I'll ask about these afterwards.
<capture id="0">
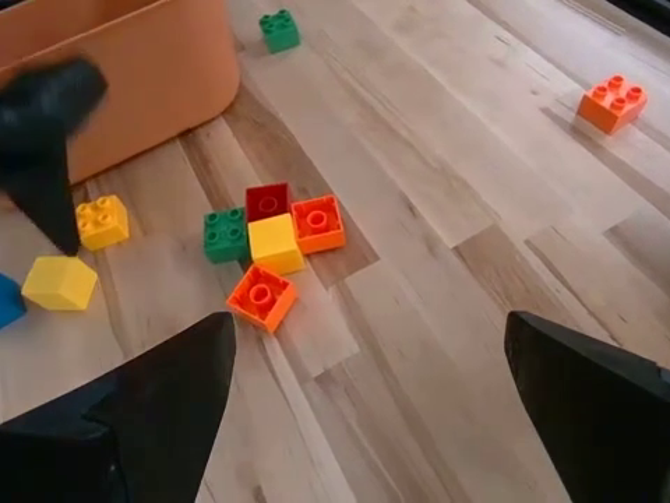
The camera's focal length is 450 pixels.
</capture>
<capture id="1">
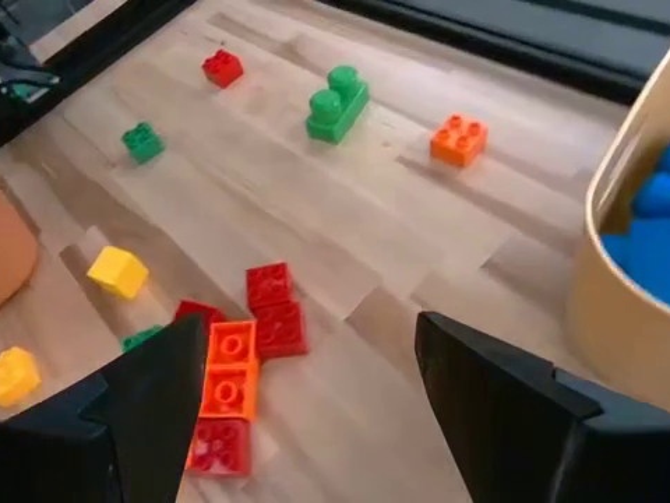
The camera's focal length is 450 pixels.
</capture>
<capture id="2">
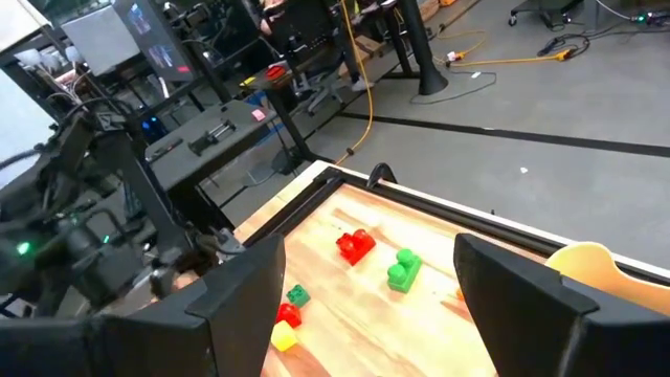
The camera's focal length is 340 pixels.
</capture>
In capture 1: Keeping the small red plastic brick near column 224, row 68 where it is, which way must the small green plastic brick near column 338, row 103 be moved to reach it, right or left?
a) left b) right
a
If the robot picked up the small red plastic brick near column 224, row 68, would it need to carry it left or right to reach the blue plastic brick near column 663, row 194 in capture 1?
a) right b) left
a
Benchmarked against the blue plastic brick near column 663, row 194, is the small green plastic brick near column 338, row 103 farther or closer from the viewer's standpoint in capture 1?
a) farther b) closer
a
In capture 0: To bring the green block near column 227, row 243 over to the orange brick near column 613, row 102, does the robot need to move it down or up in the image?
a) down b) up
b
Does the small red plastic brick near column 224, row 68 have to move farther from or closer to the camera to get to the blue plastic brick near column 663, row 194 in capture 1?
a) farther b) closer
b
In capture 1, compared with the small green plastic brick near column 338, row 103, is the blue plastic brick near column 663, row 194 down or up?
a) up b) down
b
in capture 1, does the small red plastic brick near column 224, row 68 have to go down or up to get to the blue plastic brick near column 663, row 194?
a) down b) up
a
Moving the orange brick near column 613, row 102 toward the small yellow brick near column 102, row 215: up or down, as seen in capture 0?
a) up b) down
b
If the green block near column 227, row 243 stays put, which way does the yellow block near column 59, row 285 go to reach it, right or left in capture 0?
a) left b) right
b
